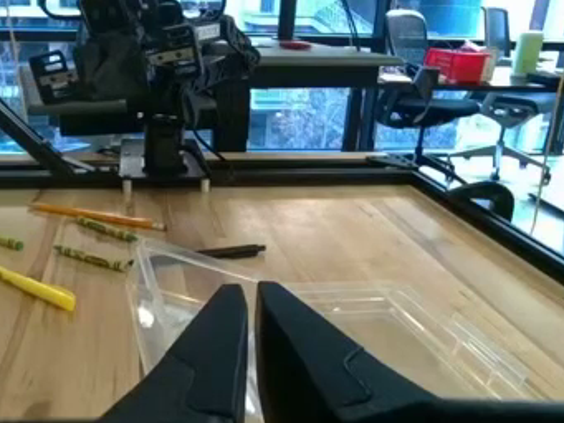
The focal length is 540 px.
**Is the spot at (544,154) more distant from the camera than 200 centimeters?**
Yep.

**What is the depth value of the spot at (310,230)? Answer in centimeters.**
About 64.3 centimeters.

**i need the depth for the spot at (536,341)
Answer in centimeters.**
About 47.0 centimeters.

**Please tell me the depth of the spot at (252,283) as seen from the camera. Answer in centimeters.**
About 51.1 centimeters.

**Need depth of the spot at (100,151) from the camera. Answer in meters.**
About 0.812 meters.

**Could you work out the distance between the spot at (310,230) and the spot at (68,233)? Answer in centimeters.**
About 27.8 centimeters.

